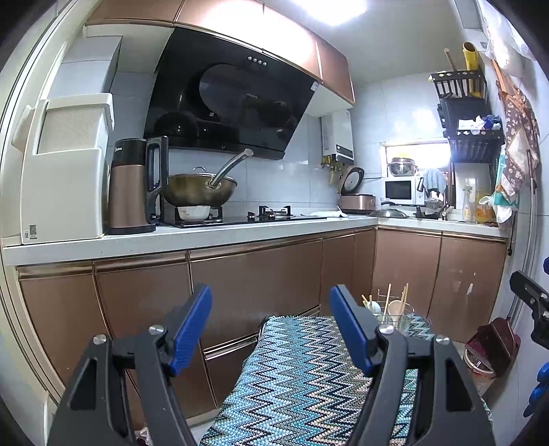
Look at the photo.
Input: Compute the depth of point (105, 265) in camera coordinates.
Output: 37.4cm
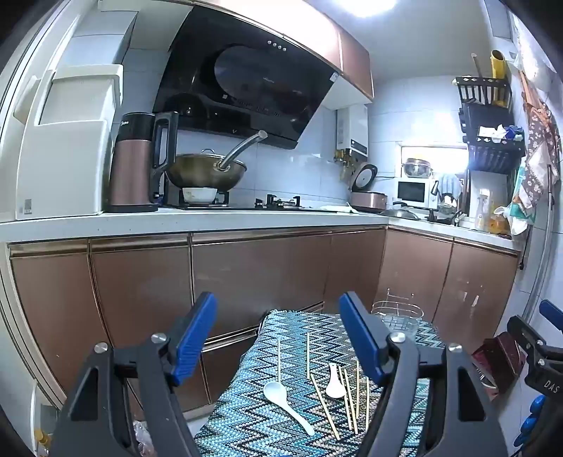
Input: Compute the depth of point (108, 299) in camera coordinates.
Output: 37.4cm
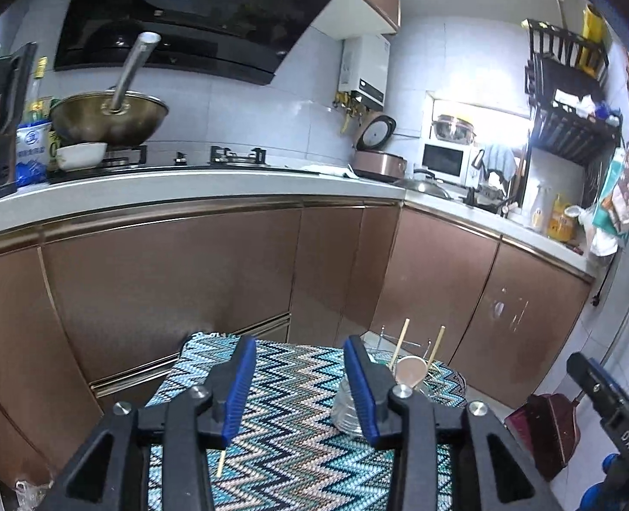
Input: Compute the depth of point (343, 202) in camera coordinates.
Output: 76.2cm
